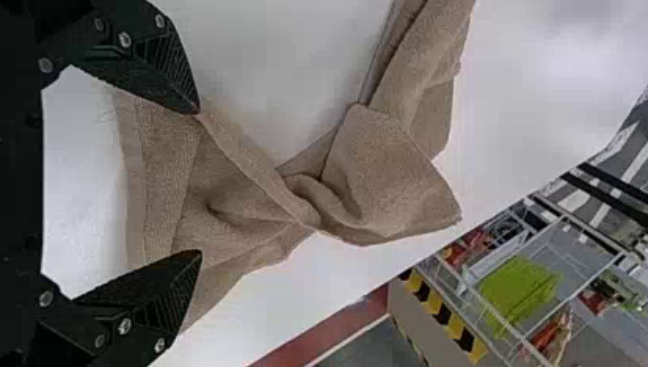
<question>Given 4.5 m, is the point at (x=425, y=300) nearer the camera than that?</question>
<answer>Yes</answer>
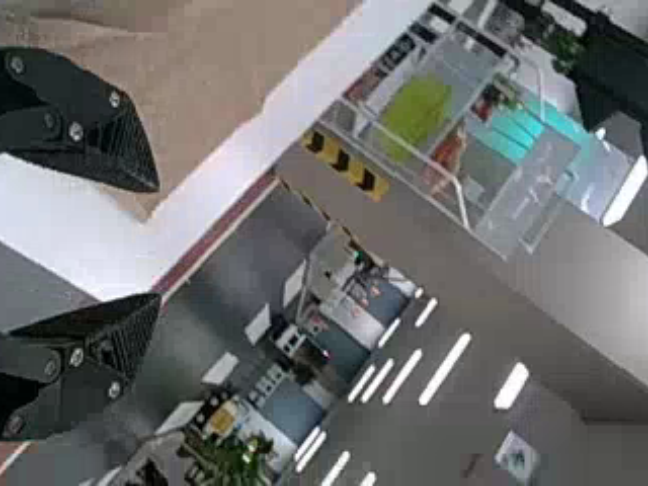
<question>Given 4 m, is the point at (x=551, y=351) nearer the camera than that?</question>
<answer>Yes</answer>
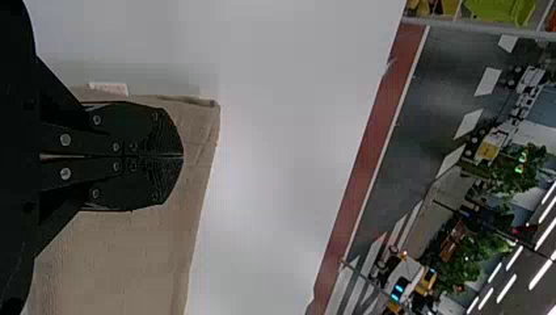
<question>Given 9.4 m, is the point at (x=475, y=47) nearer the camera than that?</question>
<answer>Yes</answer>
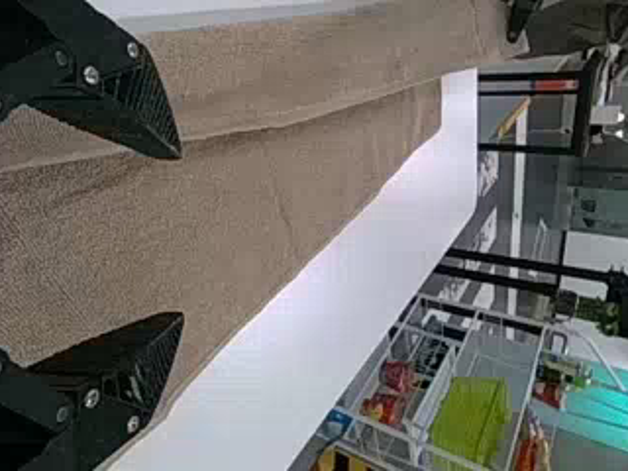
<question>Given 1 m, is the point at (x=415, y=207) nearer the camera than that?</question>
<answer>Yes</answer>
